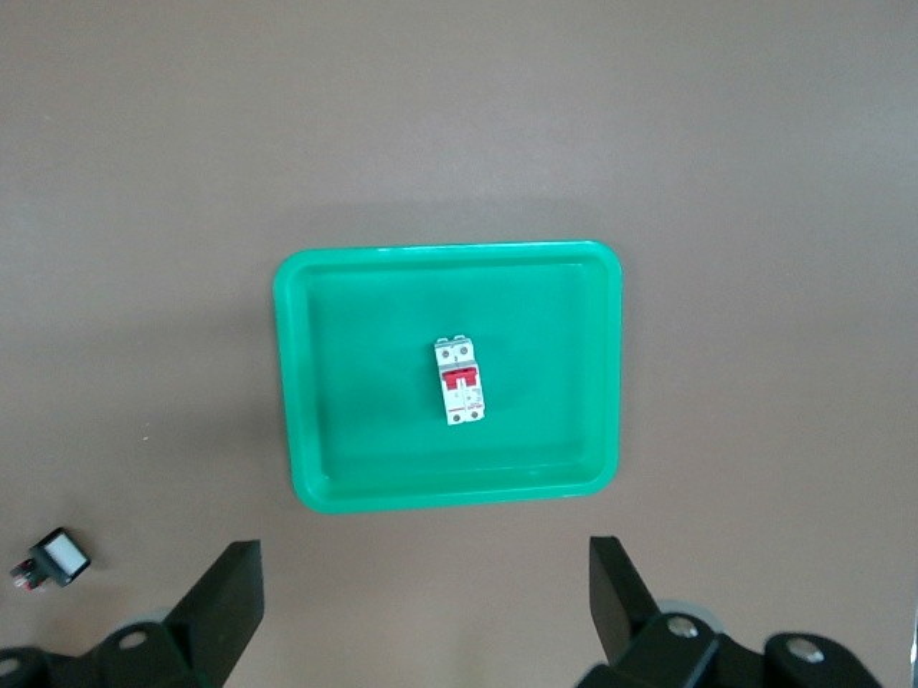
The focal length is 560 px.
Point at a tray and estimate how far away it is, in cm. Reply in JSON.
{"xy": [344, 316], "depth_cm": 54.9}
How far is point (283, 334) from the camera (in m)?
0.523
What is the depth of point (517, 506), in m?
0.604
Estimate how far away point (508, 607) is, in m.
0.628
